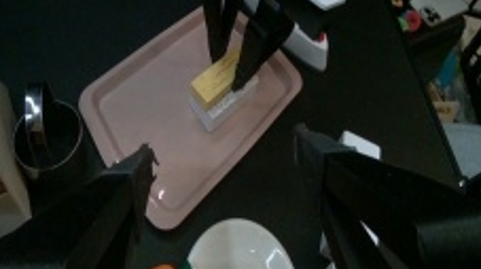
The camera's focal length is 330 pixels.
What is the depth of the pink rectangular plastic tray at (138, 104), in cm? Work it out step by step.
True size ≈ 17.5 cm
Edge pixels: (132, 53), (240, 160)
Size in pixels = √((240 - 132)² + (160 - 53)²) = 152 px
Depth = focal length · true size / size in pixels = 330 · 17.5 / 152 = 38.0 cm
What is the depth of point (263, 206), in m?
0.349
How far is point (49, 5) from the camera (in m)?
0.463
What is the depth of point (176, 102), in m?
0.404
